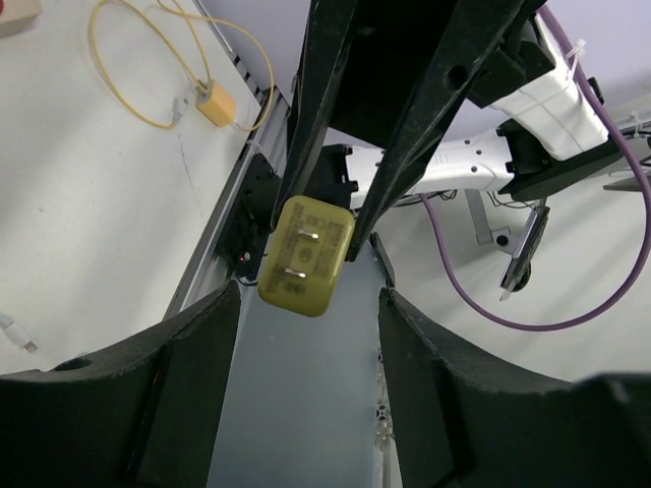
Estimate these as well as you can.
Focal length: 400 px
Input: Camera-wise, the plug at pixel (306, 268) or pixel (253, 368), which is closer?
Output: The plug at pixel (306, 268)
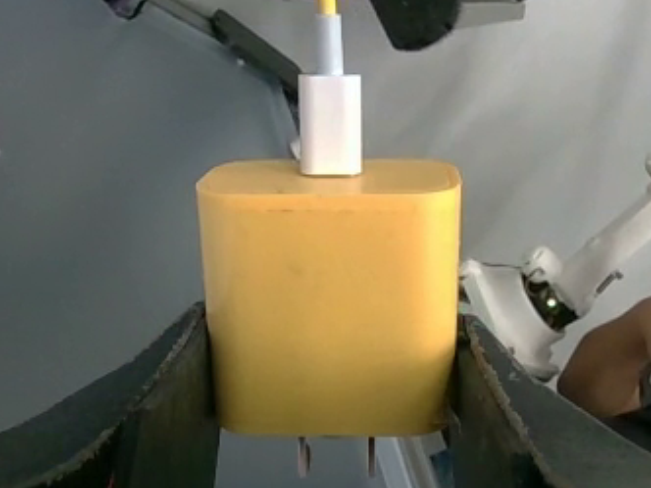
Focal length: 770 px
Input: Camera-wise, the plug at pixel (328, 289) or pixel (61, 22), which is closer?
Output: The plug at pixel (328, 289)
